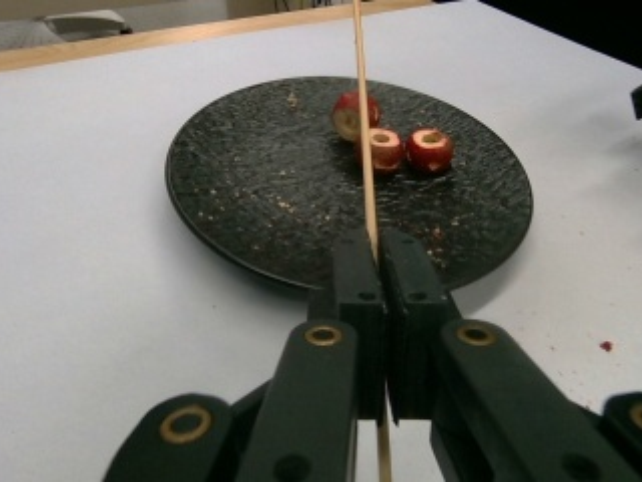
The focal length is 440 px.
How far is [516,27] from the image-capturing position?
0.513 metres

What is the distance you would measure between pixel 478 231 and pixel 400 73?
0.228m

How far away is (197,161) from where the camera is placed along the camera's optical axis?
0.812ft

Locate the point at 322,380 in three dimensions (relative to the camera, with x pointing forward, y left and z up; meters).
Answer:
(0.060, 0.000, -0.019)

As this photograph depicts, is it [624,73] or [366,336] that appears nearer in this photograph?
[366,336]

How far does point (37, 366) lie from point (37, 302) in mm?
34

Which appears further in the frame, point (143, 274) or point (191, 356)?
point (143, 274)

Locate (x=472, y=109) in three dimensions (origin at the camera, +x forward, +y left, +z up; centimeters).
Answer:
(36.0, -12.6, 10.9)

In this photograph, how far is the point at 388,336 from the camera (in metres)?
0.083

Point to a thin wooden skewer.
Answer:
(364,121)

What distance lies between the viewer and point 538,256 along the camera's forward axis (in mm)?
242

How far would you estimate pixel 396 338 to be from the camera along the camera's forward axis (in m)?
0.080

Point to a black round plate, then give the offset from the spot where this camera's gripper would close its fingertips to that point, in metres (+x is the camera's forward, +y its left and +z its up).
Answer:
(203,201), offset (0.109, 0.071, 0.027)

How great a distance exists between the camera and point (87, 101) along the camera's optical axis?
1.055 ft

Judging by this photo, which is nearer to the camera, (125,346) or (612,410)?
(612,410)

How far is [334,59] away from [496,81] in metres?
0.153

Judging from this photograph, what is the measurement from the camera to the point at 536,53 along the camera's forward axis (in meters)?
0.459

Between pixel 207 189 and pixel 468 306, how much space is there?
14.7 cm

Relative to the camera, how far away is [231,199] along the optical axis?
0.768 ft
